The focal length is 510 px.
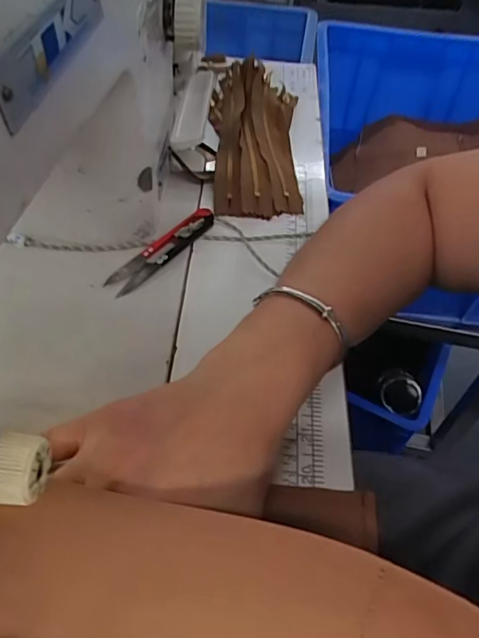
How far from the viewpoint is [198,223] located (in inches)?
15.88

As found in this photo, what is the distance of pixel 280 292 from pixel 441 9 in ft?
8.764

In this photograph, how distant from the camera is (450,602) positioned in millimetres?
185

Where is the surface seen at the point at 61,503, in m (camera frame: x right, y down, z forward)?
(-0.074, 0.077, 0.211)

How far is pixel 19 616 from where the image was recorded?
0.211 metres

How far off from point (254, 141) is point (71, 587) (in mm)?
379

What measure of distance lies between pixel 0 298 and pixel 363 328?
244 mm

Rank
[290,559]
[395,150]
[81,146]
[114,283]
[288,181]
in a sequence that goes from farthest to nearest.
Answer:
1. [395,150]
2. [288,181]
3. [114,283]
4. [81,146]
5. [290,559]

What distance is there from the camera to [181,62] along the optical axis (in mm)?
430

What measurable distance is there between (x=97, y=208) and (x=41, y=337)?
100 millimetres

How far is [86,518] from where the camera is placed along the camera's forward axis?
0.209 m

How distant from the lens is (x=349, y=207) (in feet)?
1.180

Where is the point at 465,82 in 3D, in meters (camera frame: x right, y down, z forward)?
(0.390, -0.409, 0.878)

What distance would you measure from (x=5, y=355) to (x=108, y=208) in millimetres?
123

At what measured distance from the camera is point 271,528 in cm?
20.3

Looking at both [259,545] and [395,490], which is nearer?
[259,545]

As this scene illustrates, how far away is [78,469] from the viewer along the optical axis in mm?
230

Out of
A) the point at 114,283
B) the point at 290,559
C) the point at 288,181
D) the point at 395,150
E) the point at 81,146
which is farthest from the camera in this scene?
the point at 395,150

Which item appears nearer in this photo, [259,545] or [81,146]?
[259,545]

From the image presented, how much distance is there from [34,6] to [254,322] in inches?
6.78

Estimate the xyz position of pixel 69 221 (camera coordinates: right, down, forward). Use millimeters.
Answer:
(-124, -71, 370)

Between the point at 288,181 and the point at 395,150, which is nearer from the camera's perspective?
the point at 288,181

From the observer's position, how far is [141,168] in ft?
1.158
